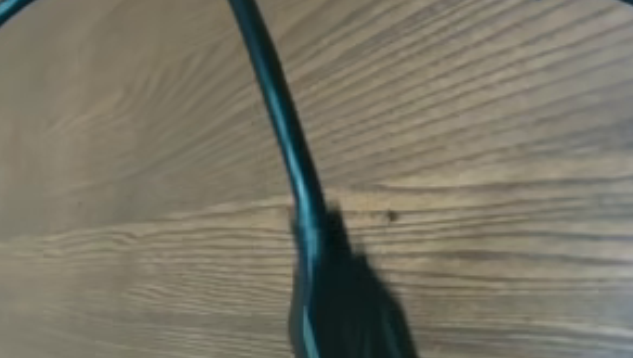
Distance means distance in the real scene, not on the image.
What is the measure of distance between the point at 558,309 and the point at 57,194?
51.7cm

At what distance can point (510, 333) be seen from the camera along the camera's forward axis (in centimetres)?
30.4

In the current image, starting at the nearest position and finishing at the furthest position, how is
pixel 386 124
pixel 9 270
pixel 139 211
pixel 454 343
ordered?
pixel 454 343 → pixel 386 124 → pixel 139 211 → pixel 9 270

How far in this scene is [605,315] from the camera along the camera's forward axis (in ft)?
0.911

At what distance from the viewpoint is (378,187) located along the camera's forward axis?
372 millimetres

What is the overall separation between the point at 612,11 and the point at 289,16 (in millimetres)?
206

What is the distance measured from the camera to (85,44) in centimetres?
67.5

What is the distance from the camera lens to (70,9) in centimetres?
71.7

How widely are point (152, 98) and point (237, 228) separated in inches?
6.49

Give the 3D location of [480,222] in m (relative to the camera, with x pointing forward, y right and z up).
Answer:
(0.324, 0.072, -0.020)

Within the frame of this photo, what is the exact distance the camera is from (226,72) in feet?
1.608

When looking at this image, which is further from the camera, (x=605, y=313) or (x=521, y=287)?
(x=521, y=287)

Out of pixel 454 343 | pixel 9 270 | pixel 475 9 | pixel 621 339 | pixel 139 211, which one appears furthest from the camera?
pixel 9 270

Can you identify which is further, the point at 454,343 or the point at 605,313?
the point at 454,343

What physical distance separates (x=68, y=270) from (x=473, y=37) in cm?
43.8

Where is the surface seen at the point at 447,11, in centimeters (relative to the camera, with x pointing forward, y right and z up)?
(35.9, 6.3, 8.1)

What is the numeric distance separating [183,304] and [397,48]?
0.753 feet

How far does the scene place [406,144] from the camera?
36.3 centimetres

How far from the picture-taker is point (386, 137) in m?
0.374

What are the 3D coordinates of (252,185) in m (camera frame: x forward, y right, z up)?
(0.448, -0.042, -0.005)

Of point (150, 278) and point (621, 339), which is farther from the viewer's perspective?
point (150, 278)

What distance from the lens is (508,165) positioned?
0.320m

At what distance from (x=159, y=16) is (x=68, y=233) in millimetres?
220
